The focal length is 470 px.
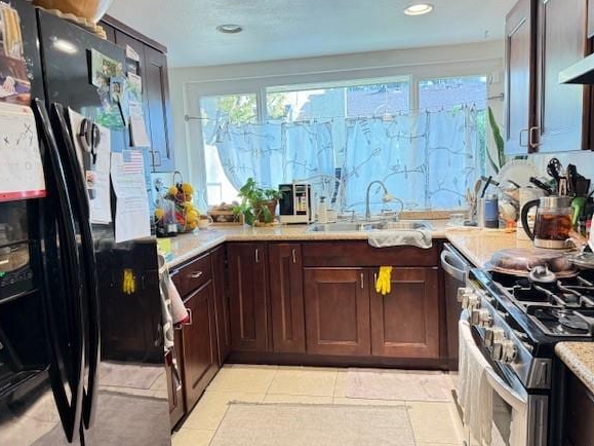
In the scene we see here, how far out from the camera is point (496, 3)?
8.63ft

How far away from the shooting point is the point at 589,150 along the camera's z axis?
1.67m

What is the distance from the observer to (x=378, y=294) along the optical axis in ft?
9.41

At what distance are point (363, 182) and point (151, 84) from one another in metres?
1.70

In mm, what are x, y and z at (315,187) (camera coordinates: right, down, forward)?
(142, -272, 3622)

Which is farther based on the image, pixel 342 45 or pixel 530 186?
pixel 342 45

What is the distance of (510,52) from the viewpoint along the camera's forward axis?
8.05 feet

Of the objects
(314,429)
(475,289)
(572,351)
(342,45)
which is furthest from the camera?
(342,45)

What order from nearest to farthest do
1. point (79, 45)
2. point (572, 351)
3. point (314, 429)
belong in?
point (572, 351)
point (79, 45)
point (314, 429)

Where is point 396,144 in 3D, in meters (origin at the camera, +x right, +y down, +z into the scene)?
(0.74, -0.59, 3.53)

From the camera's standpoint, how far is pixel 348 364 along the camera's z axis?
9.89 feet

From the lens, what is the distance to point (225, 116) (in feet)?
12.4

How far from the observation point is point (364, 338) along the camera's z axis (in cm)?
292

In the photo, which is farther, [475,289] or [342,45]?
[342,45]

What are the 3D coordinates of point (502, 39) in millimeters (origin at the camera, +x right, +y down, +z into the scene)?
(1451, -1295, 3364)

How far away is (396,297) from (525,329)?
174cm

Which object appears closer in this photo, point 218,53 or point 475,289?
point 475,289

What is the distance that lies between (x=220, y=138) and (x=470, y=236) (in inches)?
83.7

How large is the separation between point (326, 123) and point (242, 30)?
0.99 meters

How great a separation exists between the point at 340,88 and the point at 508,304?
271 cm

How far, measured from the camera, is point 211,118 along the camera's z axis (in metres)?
3.89

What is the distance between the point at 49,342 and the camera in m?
1.05

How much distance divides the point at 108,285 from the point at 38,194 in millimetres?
351
